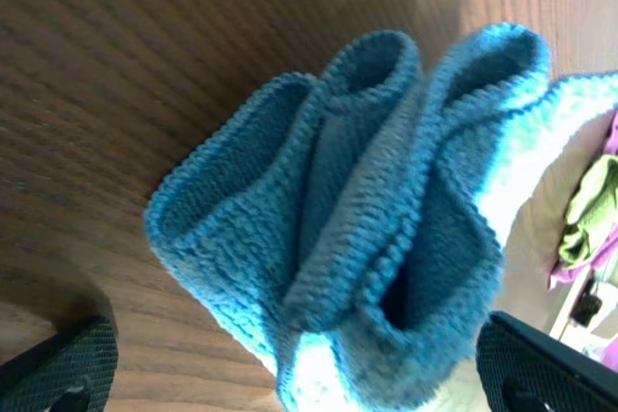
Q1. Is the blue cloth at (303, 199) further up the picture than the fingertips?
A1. yes

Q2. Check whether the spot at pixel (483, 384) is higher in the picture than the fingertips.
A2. no

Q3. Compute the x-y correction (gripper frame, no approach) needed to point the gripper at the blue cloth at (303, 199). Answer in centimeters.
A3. 0.4 centimeters right / 2.9 centimeters up

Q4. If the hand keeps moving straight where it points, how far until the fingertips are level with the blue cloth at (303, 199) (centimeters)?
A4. 1.4 centimeters

